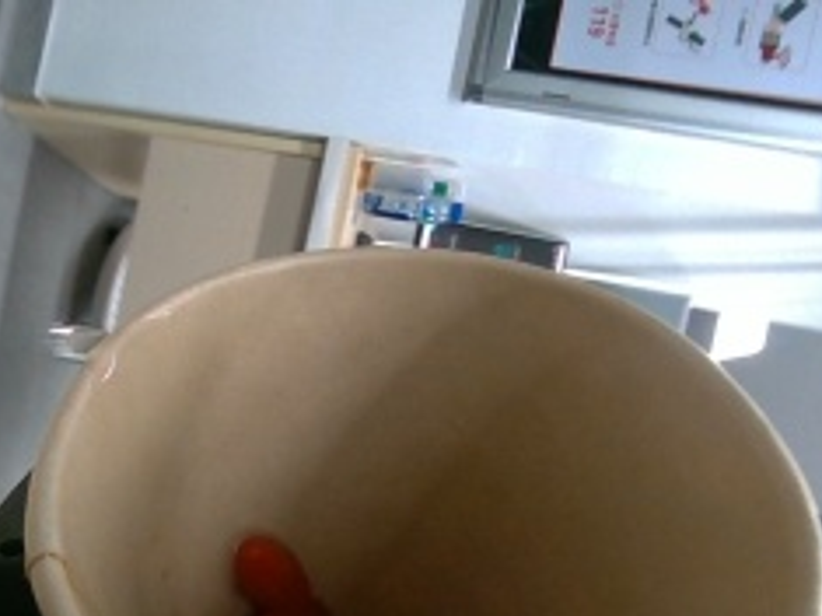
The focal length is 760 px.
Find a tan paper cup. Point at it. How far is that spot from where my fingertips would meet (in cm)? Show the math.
Where the fingertips would meet: pixel (372, 464), depth ≈ 11.2 cm
Tan paper cup: pixel (421, 411), depth ≈ 12.5 cm
Ahead = object depth − fingertip depth = 12.5 − 11.2 = 1.3 cm
Right of the fingertips ≈ 0.9 cm
Down from the fingertips ≈ -0.8 cm
Total distance = √(ahead² + right² + down²) = √(1.3² + 0.9² + (-0.8)²) = 1.8 cm
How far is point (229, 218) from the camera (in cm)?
145.6
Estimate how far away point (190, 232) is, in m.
1.467
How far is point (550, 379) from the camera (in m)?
0.106
